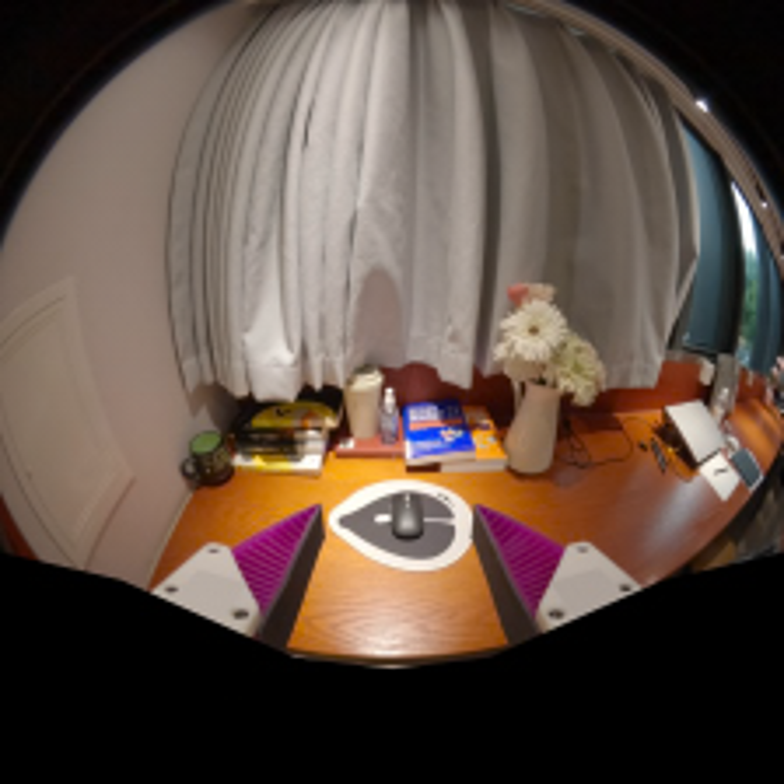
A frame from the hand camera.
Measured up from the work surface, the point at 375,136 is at 664 mm.
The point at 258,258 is 446 mm above the work surface.
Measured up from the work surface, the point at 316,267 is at 417 mm.
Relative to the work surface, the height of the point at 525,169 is 635 mm.
